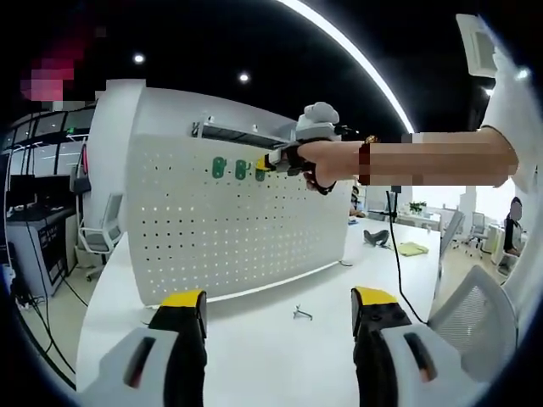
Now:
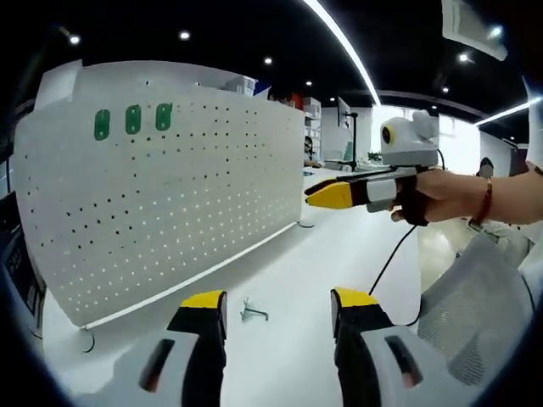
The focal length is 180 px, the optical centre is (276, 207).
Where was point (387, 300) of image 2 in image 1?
hidden
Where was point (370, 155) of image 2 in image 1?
[411, 205]
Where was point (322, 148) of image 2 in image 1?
[367, 198]
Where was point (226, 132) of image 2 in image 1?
[285, 187]
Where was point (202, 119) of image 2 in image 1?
[268, 175]
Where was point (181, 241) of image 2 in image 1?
[239, 262]
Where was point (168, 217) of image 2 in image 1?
[236, 242]
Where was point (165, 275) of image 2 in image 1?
[219, 285]
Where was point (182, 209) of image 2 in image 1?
[247, 239]
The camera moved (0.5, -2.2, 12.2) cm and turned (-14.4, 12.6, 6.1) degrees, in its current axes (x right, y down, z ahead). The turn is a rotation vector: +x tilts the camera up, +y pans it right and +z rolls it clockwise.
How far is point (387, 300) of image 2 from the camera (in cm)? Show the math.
Match in image 1: hidden, so can't triangulate
Depth ≈ 26.3 cm
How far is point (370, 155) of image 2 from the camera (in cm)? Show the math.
Match in image 1: (411, 205)
Lens distortion: too large to triangulate
Depth ≈ 357.3 cm
